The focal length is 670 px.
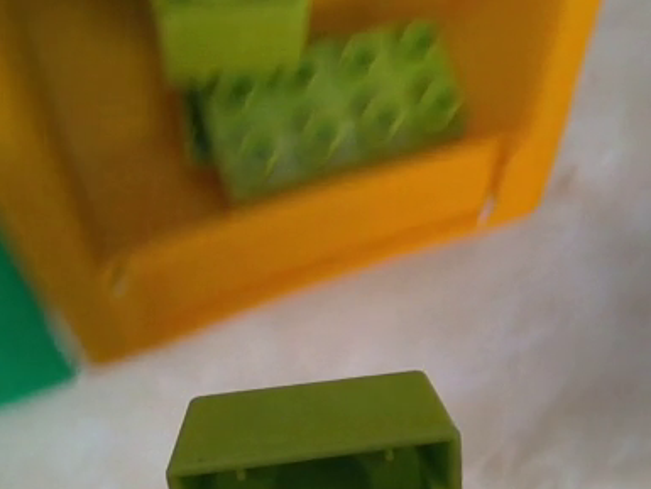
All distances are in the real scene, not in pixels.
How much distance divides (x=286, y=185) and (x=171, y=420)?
73 mm

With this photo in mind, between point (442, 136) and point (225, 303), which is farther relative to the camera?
point (442, 136)

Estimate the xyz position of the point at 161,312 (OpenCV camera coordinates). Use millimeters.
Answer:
(-36, 15, 144)

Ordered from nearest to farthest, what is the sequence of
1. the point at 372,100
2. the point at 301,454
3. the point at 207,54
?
the point at 301,454 → the point at 207,54 → the point at 372,100

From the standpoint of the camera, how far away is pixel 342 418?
7.8 cm

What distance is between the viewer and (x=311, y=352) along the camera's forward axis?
19.1 centimetres

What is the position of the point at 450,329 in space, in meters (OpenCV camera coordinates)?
(0.038, 0.026, 0.201)

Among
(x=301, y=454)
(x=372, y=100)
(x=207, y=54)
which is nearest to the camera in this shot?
(x=301, y=454)

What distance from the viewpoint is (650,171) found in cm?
22.1

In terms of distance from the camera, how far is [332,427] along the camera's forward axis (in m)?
0.08

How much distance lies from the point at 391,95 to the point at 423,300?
6.2cm

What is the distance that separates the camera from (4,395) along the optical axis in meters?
0.14

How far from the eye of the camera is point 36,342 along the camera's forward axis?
0.13 meters

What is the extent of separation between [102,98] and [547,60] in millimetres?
113

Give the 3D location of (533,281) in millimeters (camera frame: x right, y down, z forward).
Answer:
(65, 12, 208)

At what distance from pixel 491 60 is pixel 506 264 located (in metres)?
0.07

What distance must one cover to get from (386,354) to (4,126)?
0.408 feet

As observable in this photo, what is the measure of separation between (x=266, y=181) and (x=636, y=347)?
0.14 meters

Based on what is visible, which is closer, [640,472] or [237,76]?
[237,76]

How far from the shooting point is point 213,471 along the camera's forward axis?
0.07 meters

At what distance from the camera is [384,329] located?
7.73 inches

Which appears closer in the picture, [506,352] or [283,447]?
[283,447]

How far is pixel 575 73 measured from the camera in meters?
0.15
